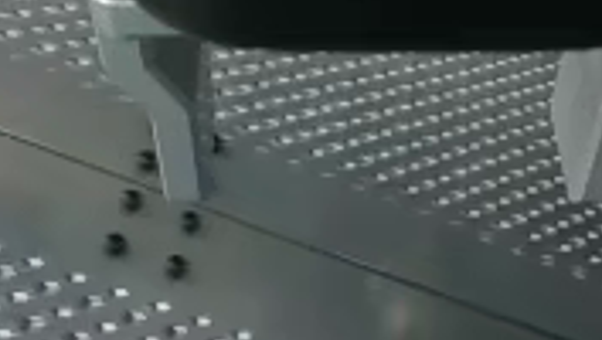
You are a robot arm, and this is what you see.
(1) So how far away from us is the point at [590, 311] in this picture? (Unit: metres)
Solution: Maybe 0.580 m.
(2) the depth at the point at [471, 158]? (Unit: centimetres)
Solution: Estimated at 63.5 cm.
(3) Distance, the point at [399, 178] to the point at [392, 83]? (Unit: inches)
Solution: My estimate is 3.4 in.
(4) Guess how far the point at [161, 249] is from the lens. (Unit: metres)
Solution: 0.495 m, roughly.
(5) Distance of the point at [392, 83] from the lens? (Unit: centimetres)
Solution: About 65.7 cm from the camera.
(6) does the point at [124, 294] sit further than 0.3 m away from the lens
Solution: Yes
